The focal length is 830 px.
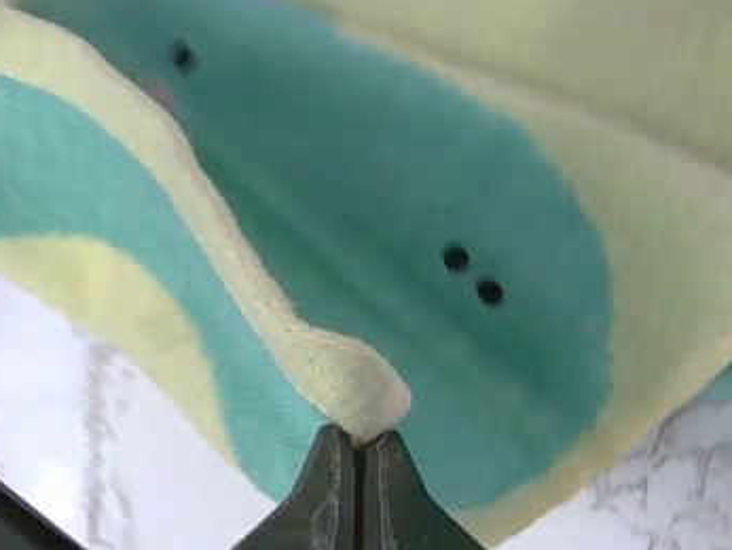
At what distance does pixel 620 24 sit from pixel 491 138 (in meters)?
0.051

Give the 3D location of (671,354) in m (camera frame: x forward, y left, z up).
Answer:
(0.213, -0.079, -0.021)

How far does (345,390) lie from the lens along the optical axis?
138 millimetres

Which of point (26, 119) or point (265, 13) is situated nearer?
point (26, 119)

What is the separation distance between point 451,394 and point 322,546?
15.8 cm

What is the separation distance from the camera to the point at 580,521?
0.247 metres

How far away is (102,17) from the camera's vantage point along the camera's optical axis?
28.7 cm

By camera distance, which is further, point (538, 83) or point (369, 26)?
point (369, 26)

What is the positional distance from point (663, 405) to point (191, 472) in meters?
0.172

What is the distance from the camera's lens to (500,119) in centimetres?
23.5

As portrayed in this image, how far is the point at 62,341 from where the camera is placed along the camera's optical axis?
0.325 metres

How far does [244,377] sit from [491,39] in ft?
0.468

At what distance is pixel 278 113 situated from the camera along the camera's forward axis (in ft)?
0.862

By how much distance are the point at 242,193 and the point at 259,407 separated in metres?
0.122

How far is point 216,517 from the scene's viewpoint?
0.299 meters

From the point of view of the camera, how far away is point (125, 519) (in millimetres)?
315

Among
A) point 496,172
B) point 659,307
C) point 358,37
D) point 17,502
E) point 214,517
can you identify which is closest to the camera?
point 659,307

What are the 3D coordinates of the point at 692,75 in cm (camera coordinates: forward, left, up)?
(23.3, -9.1, 5.5)

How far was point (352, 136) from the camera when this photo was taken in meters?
0.254

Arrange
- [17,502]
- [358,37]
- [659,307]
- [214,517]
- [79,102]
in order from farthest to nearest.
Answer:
1. [17,502]
2. [214,517]
3. [358,37]
4. [659,307]
5. [79,102]

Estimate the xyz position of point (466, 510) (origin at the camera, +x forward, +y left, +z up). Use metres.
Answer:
(0.235, -0.029, -0.068)

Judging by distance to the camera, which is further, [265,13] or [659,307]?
[265,13]

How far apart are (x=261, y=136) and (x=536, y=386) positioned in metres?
0.116
